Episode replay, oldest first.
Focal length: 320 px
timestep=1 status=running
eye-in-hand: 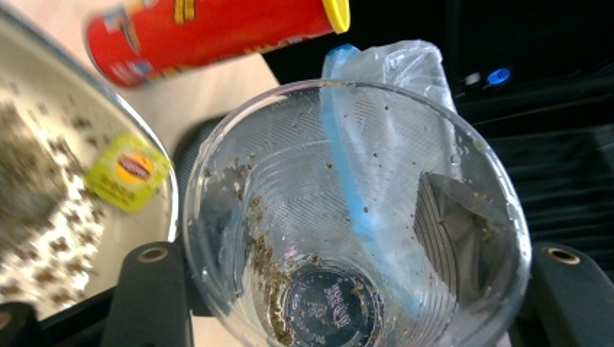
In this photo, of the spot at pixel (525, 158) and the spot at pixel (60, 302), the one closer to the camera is the spot at pixel (60, 302).
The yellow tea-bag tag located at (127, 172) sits 5.9 in from the camera.
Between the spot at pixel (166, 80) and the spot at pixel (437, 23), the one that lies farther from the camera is the spot at pixel (437, 23).
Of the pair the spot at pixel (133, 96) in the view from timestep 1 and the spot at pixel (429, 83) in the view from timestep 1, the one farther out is the spot at pixel (133, 96) in the view from timestep 1.
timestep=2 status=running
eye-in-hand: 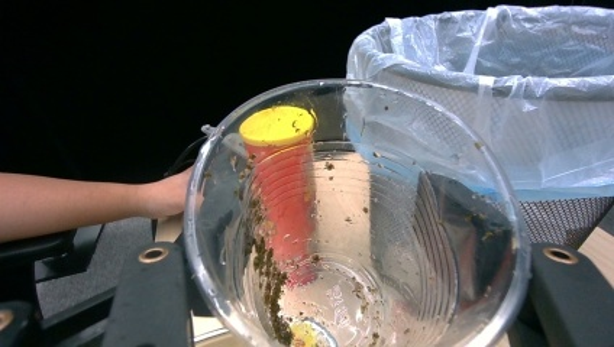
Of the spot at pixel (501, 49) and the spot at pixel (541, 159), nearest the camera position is the spot at pixel (541, 159).
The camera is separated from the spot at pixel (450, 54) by 13.4 in.
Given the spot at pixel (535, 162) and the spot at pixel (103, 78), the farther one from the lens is the spot at pixel (103, 78).
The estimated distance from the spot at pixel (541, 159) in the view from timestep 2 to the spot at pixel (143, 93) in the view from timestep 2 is 35.1 in.
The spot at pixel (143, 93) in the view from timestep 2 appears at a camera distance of 32.9 in.
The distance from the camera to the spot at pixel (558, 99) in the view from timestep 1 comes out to 54.7 in.
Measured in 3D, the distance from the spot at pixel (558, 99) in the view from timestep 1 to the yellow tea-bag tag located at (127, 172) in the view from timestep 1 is 69.3 in.
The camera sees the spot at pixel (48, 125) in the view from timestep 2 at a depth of 30.8 in.
